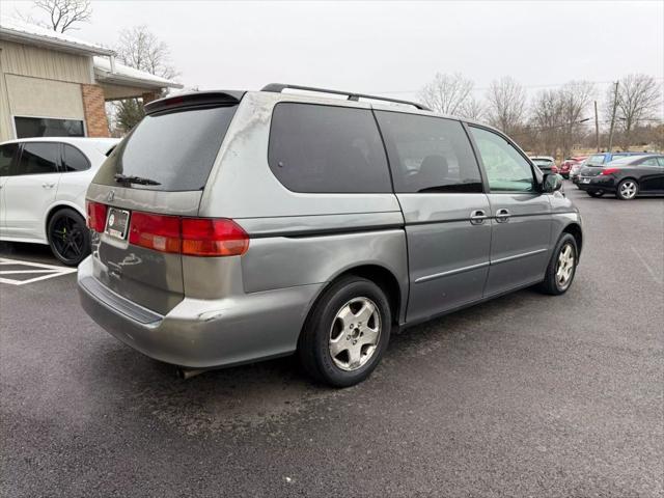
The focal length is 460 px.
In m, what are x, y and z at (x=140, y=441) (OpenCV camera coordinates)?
(-0.97, 0.98, 2.34)

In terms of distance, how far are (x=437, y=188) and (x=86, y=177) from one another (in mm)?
4395

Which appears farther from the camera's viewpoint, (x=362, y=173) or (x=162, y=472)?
(x=362, y=173)

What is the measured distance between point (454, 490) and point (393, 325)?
128 centimetres

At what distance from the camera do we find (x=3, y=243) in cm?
746

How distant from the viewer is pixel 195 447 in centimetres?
230

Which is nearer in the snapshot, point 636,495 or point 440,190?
point 636,495

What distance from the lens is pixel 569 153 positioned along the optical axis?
179 feet

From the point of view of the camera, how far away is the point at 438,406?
271cm

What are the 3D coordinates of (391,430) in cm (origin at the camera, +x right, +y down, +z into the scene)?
(32, 97, 247)

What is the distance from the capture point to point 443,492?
2027 mm

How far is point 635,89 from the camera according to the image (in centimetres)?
5603

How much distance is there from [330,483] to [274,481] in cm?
25

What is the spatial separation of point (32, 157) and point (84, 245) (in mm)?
1406

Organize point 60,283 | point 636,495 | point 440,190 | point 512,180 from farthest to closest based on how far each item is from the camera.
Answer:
point 60,283
point 512,180
point 440,190
point 636,495

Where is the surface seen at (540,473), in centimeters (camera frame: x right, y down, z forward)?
(97, 105, 215)

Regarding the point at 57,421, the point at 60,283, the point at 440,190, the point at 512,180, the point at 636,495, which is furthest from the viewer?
the point at 60,283

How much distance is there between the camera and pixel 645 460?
225 centimetres

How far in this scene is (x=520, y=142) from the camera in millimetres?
51156

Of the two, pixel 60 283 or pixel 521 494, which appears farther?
pixel 60 283

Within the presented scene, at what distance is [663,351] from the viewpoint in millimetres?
3514

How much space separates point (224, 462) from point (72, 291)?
3519 millimetres

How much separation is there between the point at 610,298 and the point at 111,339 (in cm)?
480
